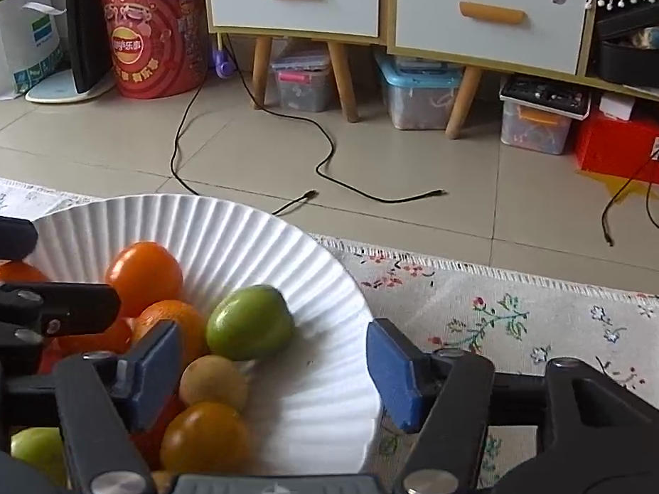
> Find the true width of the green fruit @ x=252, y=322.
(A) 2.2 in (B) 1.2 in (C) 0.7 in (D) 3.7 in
(B) 1.2 in
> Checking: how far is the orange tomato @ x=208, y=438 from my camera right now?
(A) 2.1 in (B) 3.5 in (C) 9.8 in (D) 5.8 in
(D) 5.8 in
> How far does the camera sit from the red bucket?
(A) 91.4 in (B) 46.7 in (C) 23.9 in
(B) 46.7 in
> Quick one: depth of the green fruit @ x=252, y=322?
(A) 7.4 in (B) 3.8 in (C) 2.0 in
(A) 7.4 in
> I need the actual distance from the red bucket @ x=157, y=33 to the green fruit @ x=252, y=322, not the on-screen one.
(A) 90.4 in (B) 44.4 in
(B) 44.4 in
